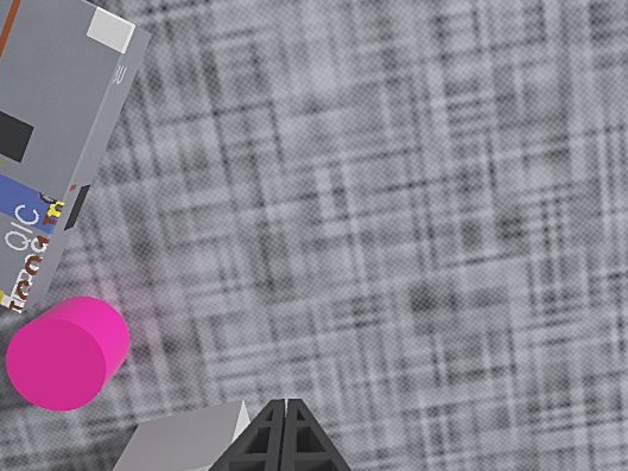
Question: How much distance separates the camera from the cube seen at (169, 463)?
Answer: About 0.213 metres

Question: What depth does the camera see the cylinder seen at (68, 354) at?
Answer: About 0.217 metres

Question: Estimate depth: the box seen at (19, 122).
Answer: About 0.207 metres

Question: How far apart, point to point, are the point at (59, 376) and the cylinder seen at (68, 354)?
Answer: About 0.010 metres

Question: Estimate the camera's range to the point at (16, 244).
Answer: About 0.215 metres

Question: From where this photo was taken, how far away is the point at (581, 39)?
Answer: About 0.222 metres

